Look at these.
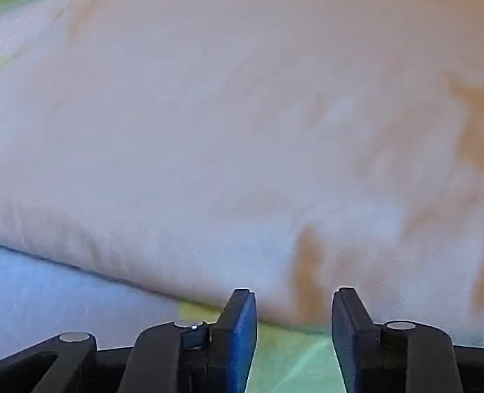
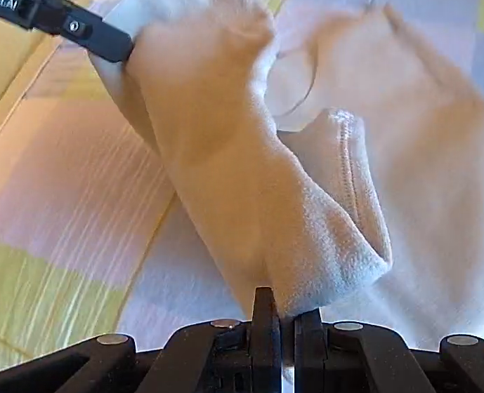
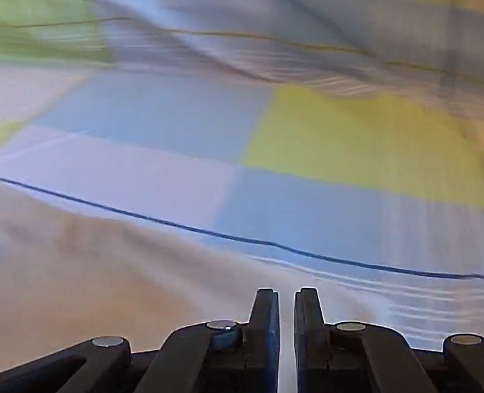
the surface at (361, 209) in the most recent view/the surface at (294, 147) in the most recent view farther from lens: The surface at (294, 147) in the most recent view.
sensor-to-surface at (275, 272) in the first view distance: 7.3in.
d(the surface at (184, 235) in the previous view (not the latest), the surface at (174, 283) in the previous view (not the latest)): 1.2in.
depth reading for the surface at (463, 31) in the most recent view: 17.0in.
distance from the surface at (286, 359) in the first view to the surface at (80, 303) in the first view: 3.6in.
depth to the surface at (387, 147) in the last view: 14.4in.
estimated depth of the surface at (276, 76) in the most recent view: 18.4in.
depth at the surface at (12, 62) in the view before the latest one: 19.9in.
